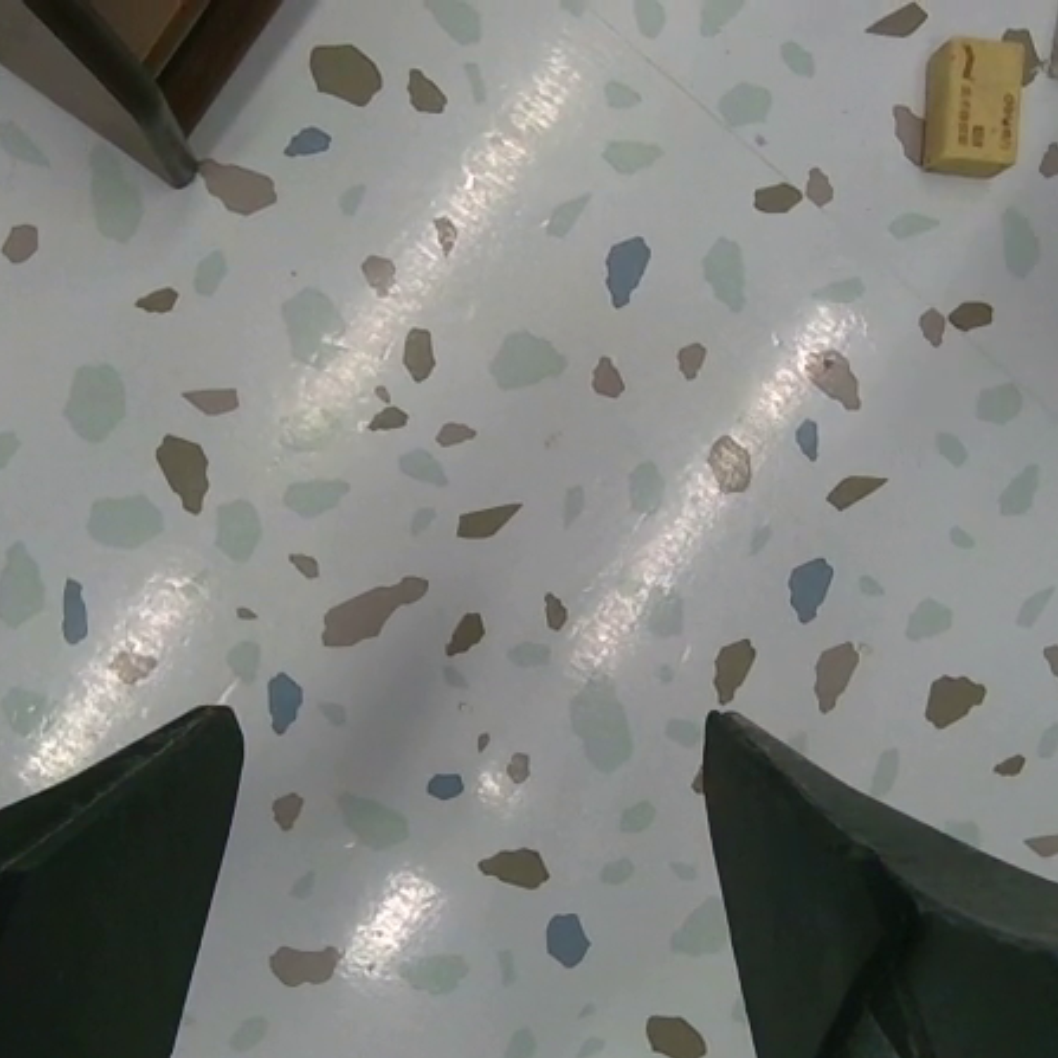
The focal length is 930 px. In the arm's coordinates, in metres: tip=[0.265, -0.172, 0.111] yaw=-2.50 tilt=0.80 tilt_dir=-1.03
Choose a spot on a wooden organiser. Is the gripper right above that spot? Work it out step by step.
Wooden organiser: pixel (138, 69)
Spot straight below the gripper: (445, 649)
Offset right in the image ≈ -0.064 m
Offset up in the image ≈ 0.124 m
Image right, in the arm's axes = (cos(yaw), sin(yaw)) = (cos(-2.50), sin(-2.50)) = (-0.801, -0.598)
Image up, in the arm's axes = (-sin(yaw), cos(yaw)) = (0.598, -0.801)
Move = offset right × image right + offset up × image up = -0.064 × (-0.801, -0.598) + 0.124 × (0.598, -0.801) = (0.125, -0.061) m
New position = tip + move = (0.265, -0.172) + (0.125, -0.061) = (0.390, -0.233) m
Length of the move = √(0.125² + (-0.061)²) = 0.139 m
Lined up (within 0.02 m)? 0.139 ≥ 0.02, so no
